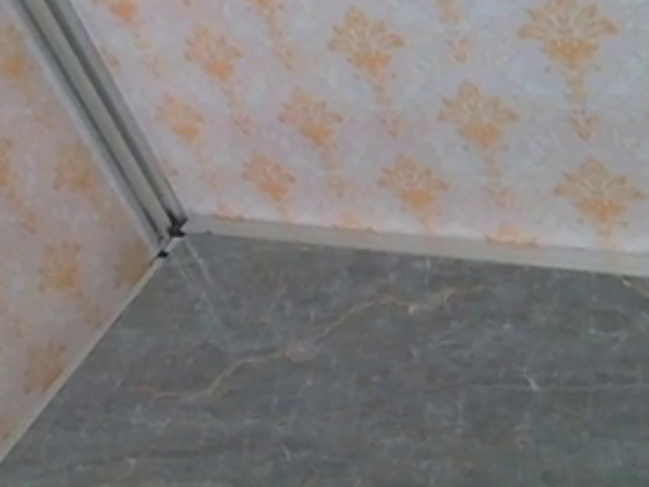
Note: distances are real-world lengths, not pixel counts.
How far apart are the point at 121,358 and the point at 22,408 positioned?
0.433 feet

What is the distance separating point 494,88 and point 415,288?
0.15 m

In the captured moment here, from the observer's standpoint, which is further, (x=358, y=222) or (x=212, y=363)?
(x=358, y=222)

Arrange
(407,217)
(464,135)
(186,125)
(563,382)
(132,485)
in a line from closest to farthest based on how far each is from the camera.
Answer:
(563,382), (132,485), (464,135), (407,217), (186,125)

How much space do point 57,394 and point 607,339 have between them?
427 millimetres

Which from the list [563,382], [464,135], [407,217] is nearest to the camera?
[563,382]

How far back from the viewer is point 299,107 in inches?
28.96

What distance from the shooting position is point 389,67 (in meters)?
0.67

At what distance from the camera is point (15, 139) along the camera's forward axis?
78.1 centimetres

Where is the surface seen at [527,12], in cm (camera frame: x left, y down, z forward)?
(-12.1, -13.9, 58.5)

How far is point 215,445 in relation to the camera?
63.7 cm

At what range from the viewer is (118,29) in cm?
77.7

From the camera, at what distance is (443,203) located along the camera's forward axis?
731 mm

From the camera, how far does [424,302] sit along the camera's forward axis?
0.68 metres

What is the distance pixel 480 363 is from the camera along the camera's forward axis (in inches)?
24.29

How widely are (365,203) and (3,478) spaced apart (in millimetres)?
366

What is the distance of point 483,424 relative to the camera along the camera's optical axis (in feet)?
1.90

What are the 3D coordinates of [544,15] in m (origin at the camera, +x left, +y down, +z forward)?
(-0.129, -0.136, 0.580)

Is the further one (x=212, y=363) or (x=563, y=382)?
(x=212, y=363)

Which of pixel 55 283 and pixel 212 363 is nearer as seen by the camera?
pixel 212 363

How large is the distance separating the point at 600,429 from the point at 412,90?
26.5cm

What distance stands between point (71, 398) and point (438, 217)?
12.96 inches

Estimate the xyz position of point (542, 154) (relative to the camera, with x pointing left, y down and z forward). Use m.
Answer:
(-0.145, -0.060, 0.653)
